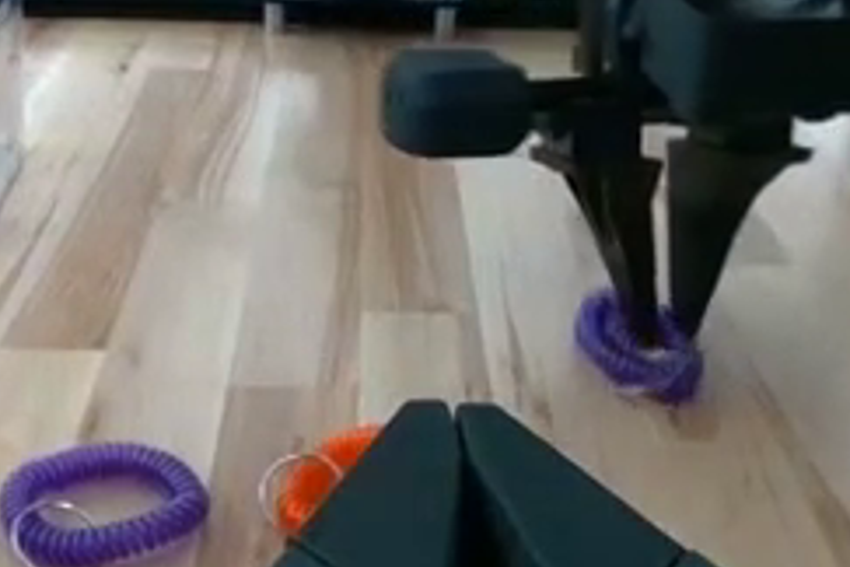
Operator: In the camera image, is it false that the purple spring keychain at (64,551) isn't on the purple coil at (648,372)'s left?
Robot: yes
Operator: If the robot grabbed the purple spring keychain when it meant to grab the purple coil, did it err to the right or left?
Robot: left
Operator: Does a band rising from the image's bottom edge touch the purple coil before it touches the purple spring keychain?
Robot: no
